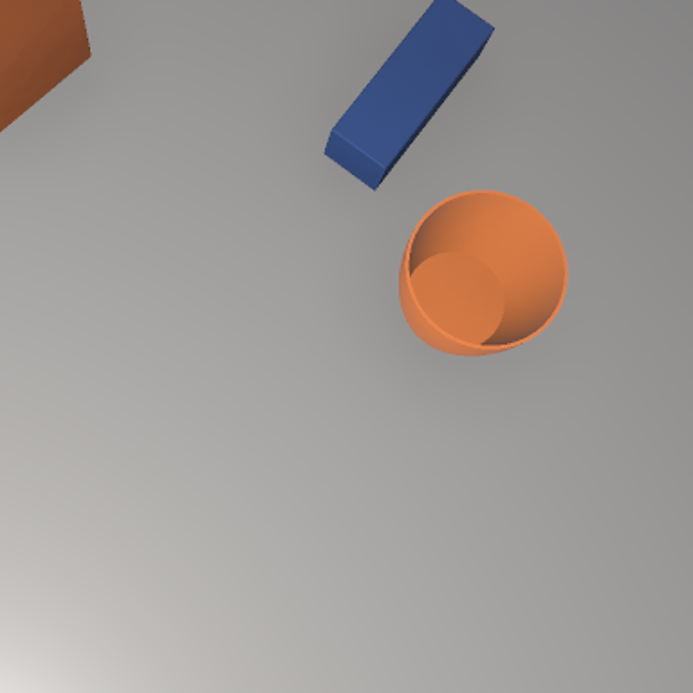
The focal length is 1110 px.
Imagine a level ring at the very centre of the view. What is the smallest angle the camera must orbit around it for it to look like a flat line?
76°.
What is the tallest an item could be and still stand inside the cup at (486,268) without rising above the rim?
5 centimeters.
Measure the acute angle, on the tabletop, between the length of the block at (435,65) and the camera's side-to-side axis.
54°.
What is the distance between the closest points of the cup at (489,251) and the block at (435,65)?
3 centimeters.
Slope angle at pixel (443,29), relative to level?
0°.
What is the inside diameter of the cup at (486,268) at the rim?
6 centimeters.
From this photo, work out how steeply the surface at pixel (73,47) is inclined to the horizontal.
90°.
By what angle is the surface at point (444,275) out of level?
0°.
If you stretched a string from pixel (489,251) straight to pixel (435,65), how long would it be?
8 centimeters.
